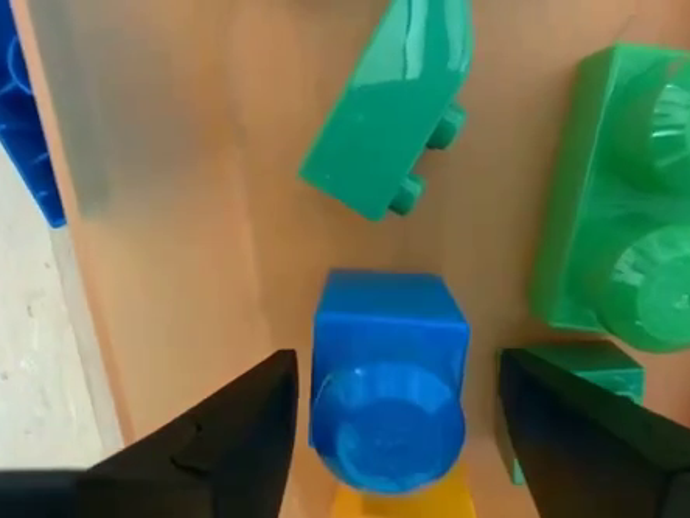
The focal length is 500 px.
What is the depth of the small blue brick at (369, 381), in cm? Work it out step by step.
True span ~ 2.7 cm
Edge pixels: (311, 379), (460, 386)
Span in the image = sqrt((460 - 311)**2 + (386 - 379)**2) = 149 px
Distance = focal length * true span / span in the image = 500 * 2.7 / 149 = 9.1 cm
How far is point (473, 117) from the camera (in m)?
0.128
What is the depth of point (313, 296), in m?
0.141
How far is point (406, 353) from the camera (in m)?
0.090
